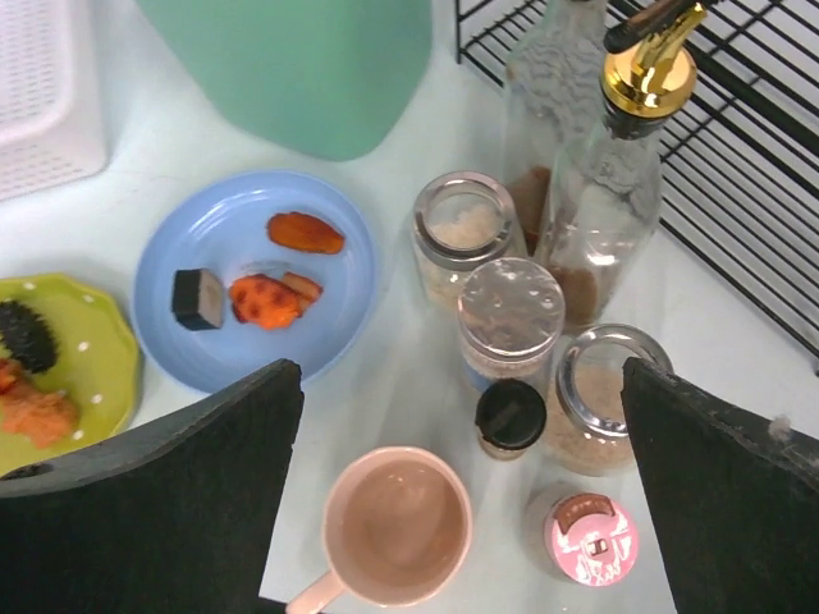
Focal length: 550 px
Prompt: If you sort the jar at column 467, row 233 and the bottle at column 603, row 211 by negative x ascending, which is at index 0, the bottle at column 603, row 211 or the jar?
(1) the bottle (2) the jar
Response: 1

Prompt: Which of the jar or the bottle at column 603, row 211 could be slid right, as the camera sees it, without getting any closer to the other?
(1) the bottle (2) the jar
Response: 1

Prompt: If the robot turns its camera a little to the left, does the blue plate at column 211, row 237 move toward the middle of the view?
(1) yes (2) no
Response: 1

